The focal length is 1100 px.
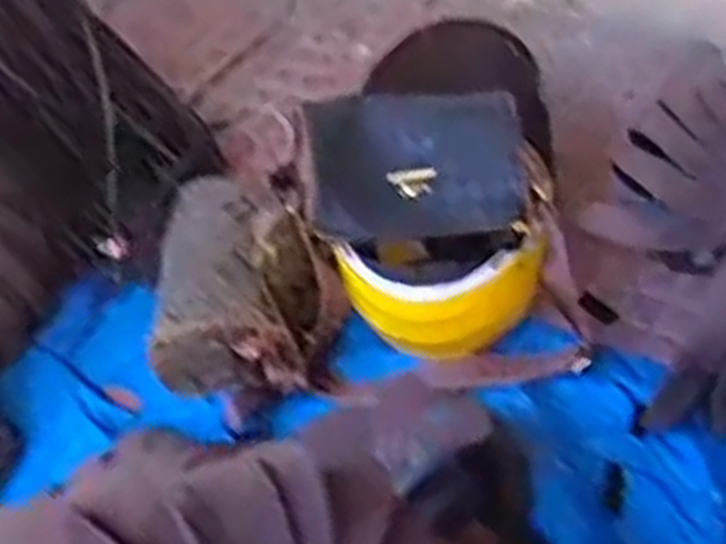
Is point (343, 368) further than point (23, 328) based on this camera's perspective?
No

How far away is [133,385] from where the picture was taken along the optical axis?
4.207 ft

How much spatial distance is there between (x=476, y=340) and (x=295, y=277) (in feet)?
0.737

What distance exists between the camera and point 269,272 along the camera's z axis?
3.975 ft

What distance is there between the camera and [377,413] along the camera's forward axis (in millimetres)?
958

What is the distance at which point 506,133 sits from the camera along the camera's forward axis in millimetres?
1106

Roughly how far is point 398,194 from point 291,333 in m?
0.181

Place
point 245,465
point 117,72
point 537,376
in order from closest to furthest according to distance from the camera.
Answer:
point 245,465 < point 537,376 < point 117,72

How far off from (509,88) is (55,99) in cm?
48.0

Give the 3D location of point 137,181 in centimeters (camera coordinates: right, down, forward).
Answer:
(-24.0, -10.3, 131.4)

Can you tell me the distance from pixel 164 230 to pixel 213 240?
0.176 ft

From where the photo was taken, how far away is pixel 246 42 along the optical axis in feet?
5.419

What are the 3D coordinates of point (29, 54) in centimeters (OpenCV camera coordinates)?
(-32.9, -22.5, 122.5)

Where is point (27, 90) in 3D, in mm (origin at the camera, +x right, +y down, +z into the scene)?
(-334, -191, 1241)

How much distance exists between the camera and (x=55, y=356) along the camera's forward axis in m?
1.321

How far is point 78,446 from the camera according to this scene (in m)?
1.200

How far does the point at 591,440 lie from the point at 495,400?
108 mm

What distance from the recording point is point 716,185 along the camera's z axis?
106.9cm

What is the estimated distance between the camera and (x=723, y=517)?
97.4 cm

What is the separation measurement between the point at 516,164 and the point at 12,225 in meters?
0.554

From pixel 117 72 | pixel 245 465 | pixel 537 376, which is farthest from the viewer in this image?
pixel 117 72

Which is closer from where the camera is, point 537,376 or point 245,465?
point 245,465
